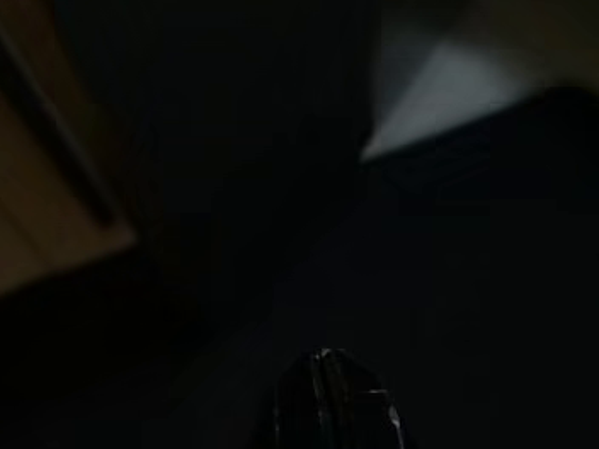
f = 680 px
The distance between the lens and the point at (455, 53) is 33.1in.
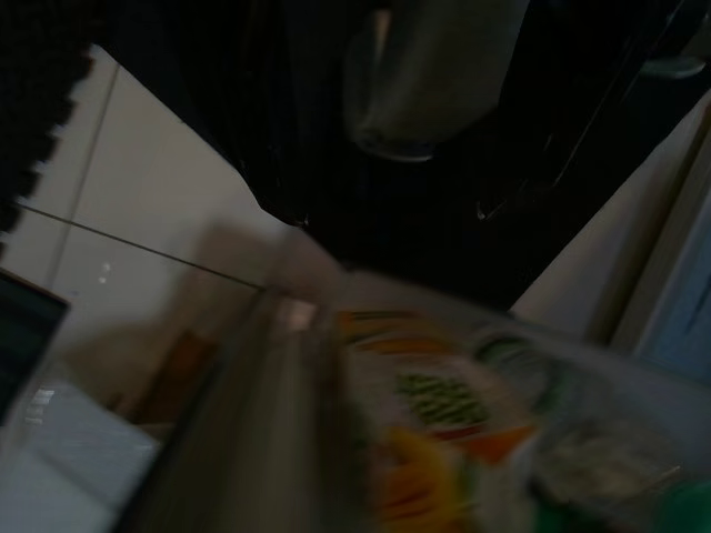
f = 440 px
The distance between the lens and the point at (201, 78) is 2.8in.
